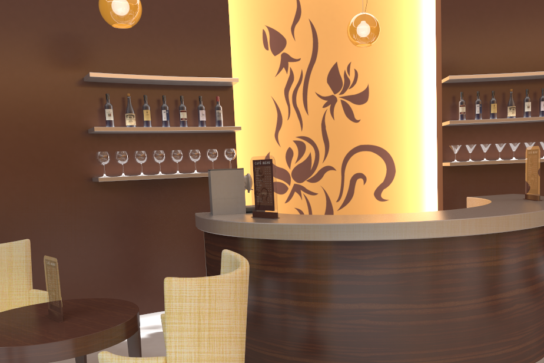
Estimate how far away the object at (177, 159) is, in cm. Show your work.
Endpoints: (176, 149), (178, 174)
True size: about 22.7 cm
Size in pixels = sqrt((178 - 176)^2 + (174 - 149)^2) = 25 px
Focal length: about 520 px
Distance = focal length * true size / size in pixels = 520 * 22.7 / 25 = 472.2 cm
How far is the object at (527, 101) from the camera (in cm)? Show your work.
Endpoints: (527, 88), (527, 117)
True size: about 29.6 cm
Size in pixels = 117 - 88 = 29 px
Distance = focal length * true size / size in pixels = 520 * 29.6 / 29 = 530.8 cm
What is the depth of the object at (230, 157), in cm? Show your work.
Endpoints: (230, 148), (230, 168)
True size: about 19.6 cm
Size in pixels = 168 - 148 = 20 px
Distance = focal length * true size / size in pixels = 520 * 19.6 / 20 = 509.6 cm
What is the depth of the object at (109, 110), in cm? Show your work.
Endpoints: (107, 93), (110, 127)
True size: about 29.4 cm
Size in pixels = sqrt((110 - 107)^2 + (127 - 93)^2) = 34 px
Distance = focal length * true size / size in pixels = 520 * 29.4 / 34 = 449.6 cm
